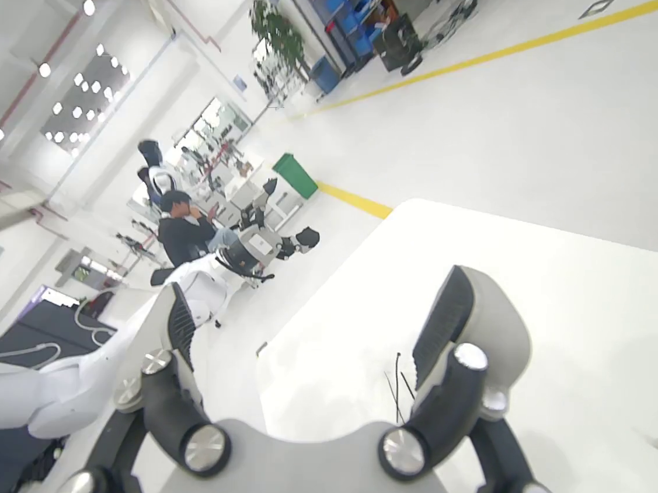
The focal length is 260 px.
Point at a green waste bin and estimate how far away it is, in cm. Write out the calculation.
Position in the image: (288, 168)
Edges: (279, 159), (314, 191)
Size in pixels = sqrt((314 - 279)^2 + (191 - 159)^2) = 47 px
Physical size: about 48.6 cm
Depth = focal length * physical size / size in pixels = 260 * 48.6 / 47 = 268.9 cm
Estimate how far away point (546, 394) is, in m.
0.285
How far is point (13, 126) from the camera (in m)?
4.743
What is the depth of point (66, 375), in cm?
44.8
